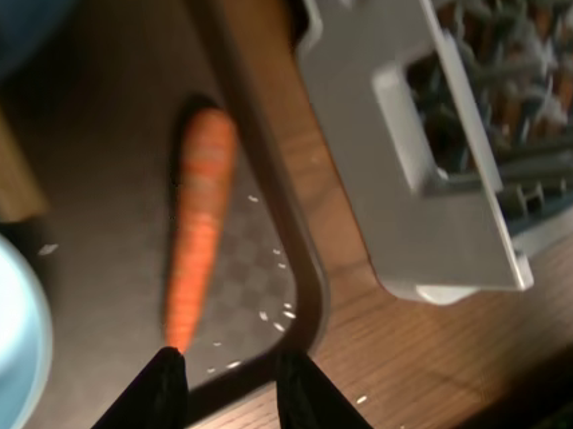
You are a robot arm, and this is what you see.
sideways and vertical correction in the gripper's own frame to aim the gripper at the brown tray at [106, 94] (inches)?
left: 2.5, then up: 1.1

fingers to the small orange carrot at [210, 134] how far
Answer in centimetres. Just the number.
14.4

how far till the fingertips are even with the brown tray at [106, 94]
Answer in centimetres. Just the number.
16.5

